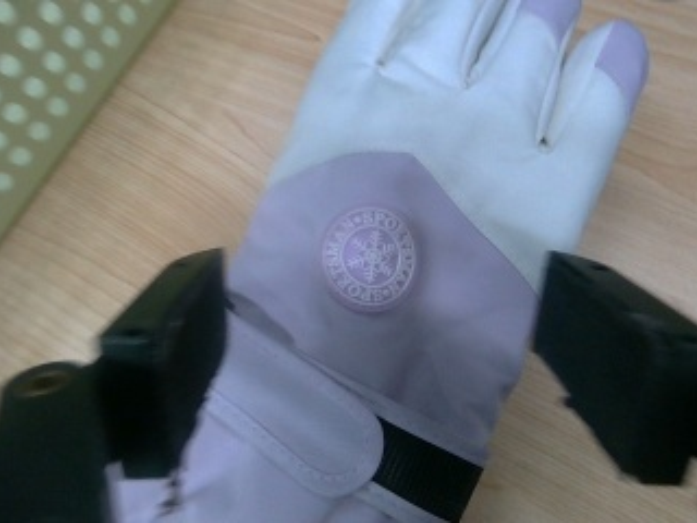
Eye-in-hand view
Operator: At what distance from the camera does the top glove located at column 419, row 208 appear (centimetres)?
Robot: 13.9 cm
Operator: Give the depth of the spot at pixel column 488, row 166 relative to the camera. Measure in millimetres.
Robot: 142 mm
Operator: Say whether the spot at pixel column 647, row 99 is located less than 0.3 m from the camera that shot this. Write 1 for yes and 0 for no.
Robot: 1
